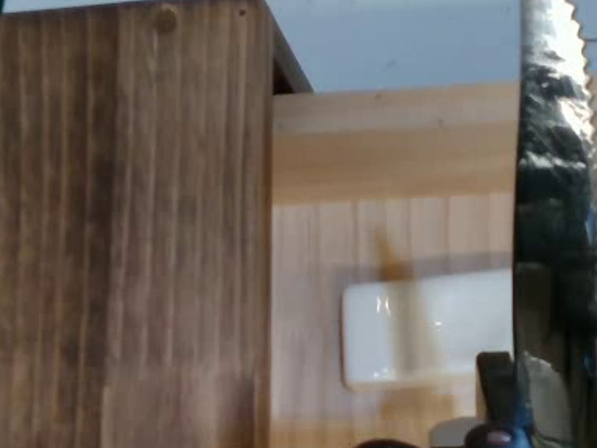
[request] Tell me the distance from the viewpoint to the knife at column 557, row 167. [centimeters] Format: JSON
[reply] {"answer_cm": 15.5}
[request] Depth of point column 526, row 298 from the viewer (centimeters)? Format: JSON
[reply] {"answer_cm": 16.2}
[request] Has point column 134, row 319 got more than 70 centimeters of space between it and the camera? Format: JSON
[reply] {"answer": false}
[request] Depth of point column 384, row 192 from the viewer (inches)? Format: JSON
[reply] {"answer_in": 15.8}
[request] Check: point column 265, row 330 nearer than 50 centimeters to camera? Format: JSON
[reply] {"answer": true}
